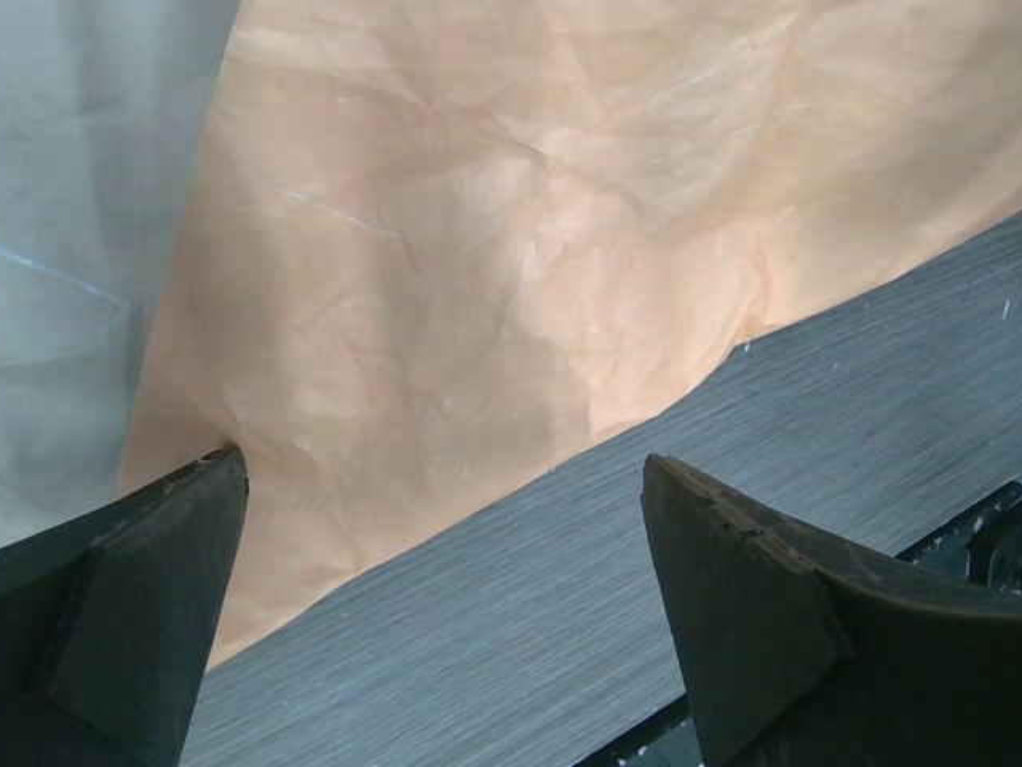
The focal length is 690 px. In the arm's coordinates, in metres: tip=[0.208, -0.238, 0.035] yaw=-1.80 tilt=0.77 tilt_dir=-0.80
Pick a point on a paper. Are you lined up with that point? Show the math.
Paper: at (535, 192)
Going straight down, the gripper lands at: (399, 442)
Gap right in the image ≈ 0.039 m
Gap up in the image ≈ 0.059 m
Image right, in the arm's axes = (cos(yaw), sin(yaw)) = (cos(-1.80), sin(-1.80)) = (-0.227, -0.974)
Image up, in the arm's axes = (-sin(yaw), cos(yaw)) = (0.974, -0.227)
Move = gap right · image right + gap up · image up = 0.039 · (-0.227, -0.974) + 0.059 · (0.974, -0.227) = (0.049, -0.051) m
New position = tip + move = (0.208, -0.238) + (0.049, -0.051) = (0.257, -0.289) m
Length of the move = √(0.049² + (-0.051)²) = 0.071 m
Lined up (within 0.02 m)? 0.071 ≥ 0.02, so no
